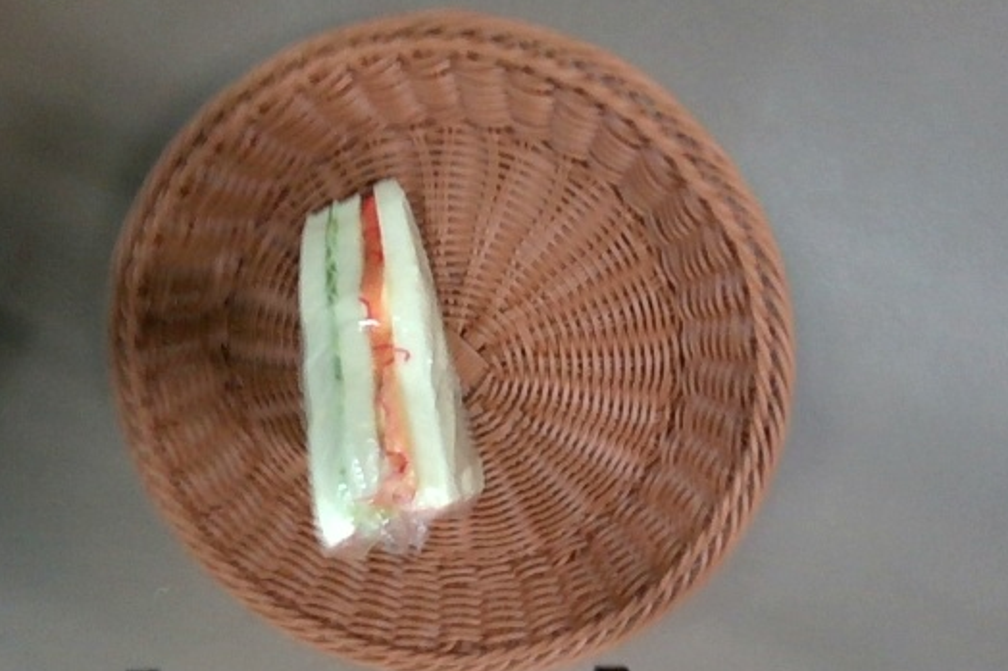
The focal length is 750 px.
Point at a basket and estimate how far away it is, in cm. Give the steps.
Location: (603, 250)
Opposite edges: (112, 345), (791, 345)
Span in pixels = 791 − 112 = 679 px
Real span ≈ 28.9 cm
Distance = focal length × real span ÷ span in pixels = 750 × 28.9 ÷ 679 = 31.9 cm
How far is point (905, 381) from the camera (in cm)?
35.7
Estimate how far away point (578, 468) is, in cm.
36.6
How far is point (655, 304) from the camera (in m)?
0.345
